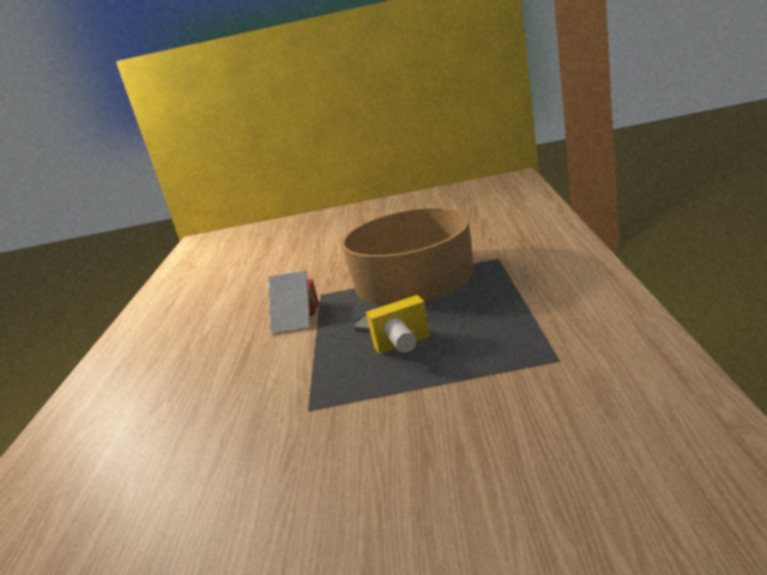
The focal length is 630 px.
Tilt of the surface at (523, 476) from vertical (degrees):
90
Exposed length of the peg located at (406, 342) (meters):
0.041
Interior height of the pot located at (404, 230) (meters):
0.074
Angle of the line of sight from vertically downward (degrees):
66
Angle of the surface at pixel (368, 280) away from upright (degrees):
4
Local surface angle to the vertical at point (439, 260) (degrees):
2
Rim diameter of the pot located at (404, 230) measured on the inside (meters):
0.177
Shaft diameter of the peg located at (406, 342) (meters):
0.024
